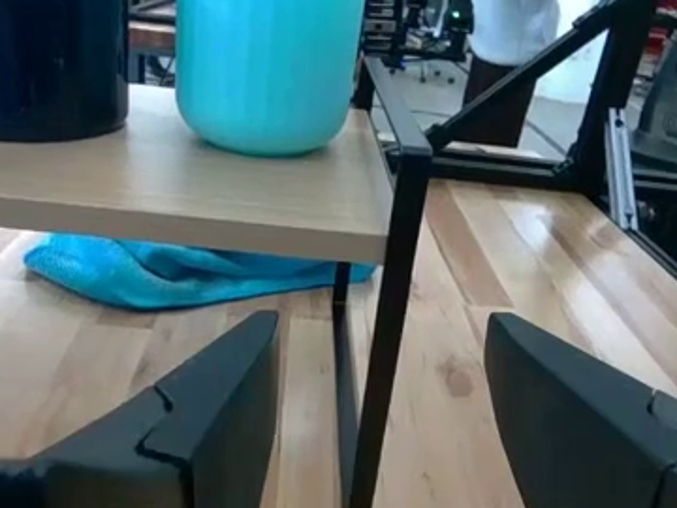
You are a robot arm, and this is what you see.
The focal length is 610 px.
Is pixel x=585, y=320 farther from the camera than pixel x=638, y=433, or is it the other way around?
Answer: pixel x=585, y=320
Tell me the distance between pixel x=659, y=192 and pixel x=636, y=458.
Answer: about 0.832 m
Estimate depth: pixel x=636, y=458.
Answer: about 0.061 m
